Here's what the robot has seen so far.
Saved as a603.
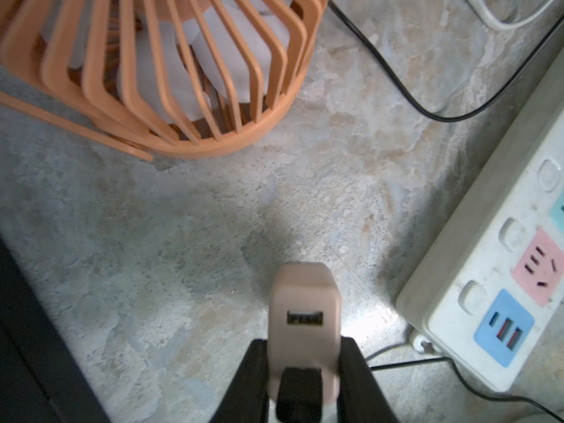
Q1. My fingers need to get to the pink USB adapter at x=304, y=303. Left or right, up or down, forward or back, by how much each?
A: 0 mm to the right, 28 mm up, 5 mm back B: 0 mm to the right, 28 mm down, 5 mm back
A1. A: 0 mm to the right, 28 mm up, 5 mm back

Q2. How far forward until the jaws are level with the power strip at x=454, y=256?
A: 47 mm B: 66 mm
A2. A: 47 mm

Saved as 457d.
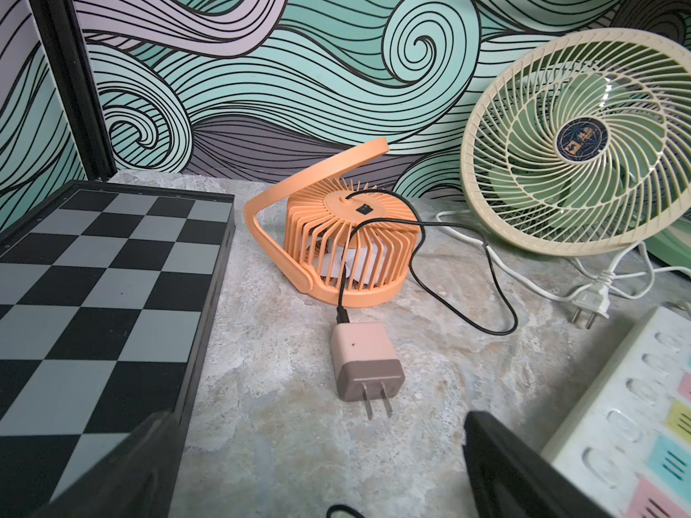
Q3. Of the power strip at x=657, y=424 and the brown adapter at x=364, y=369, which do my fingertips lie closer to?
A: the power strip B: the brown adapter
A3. B: the brown adapter

